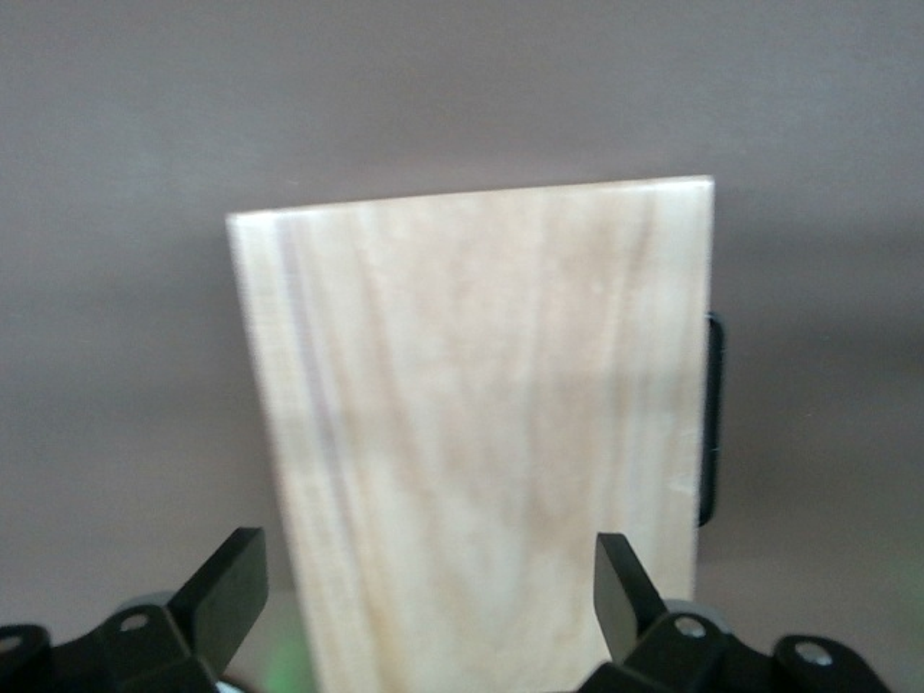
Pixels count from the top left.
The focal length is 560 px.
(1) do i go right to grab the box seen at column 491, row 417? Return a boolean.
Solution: true
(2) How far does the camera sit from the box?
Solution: ~0.326 meters
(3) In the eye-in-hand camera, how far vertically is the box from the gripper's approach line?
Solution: up by 0.010 meters
